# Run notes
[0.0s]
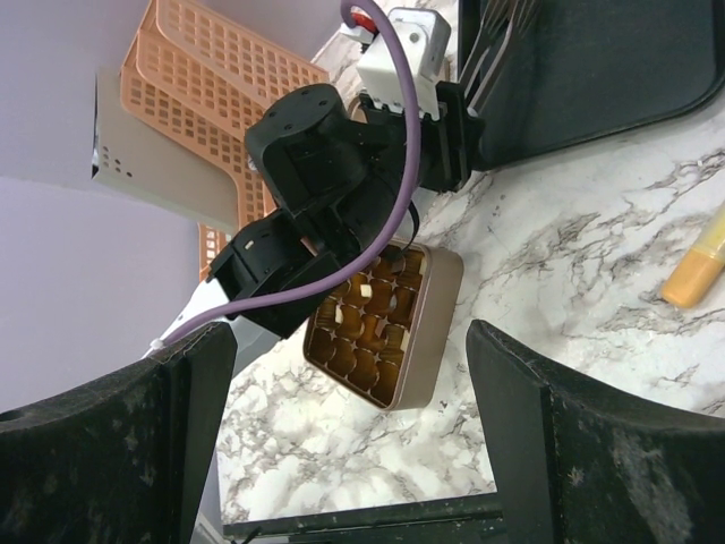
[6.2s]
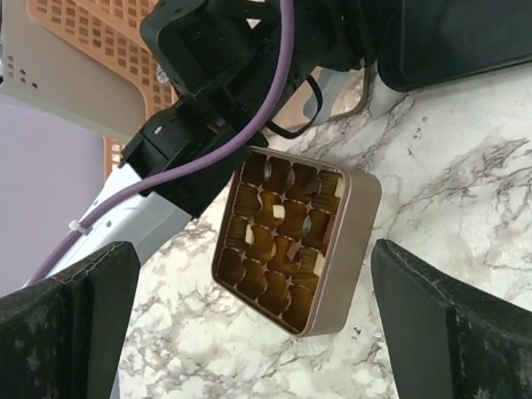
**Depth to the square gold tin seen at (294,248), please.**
51.1 cm

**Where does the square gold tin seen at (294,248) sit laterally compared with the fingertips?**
Right 3.4 cm

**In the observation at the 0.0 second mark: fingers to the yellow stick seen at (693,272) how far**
29.6 cm

